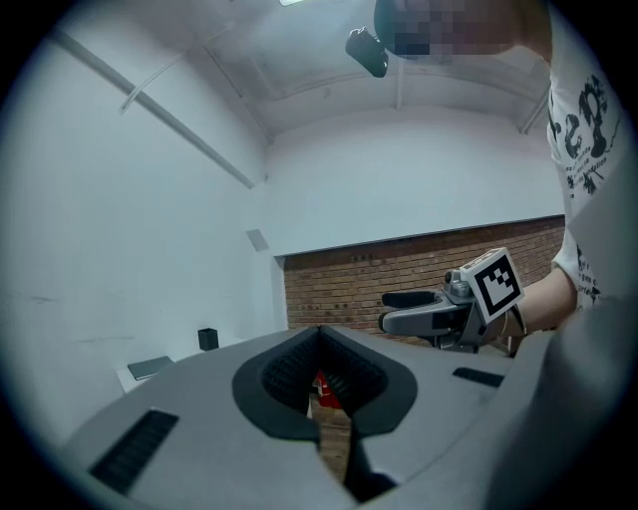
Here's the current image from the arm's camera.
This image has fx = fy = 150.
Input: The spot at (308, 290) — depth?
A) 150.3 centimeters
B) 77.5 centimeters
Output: A) 150.3 centimeters
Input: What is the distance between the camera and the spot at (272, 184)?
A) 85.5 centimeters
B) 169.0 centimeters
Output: B) 169.0 centimeters
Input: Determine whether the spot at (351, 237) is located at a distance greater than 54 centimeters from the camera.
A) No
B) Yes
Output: B) Yes
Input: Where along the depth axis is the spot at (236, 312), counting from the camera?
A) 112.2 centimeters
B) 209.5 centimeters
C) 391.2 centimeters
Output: A) 112.2 centimeters
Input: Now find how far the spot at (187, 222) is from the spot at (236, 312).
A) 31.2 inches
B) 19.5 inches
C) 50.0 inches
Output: A) 31.2 inches
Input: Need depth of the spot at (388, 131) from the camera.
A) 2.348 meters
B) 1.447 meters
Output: B) 1.447 meters
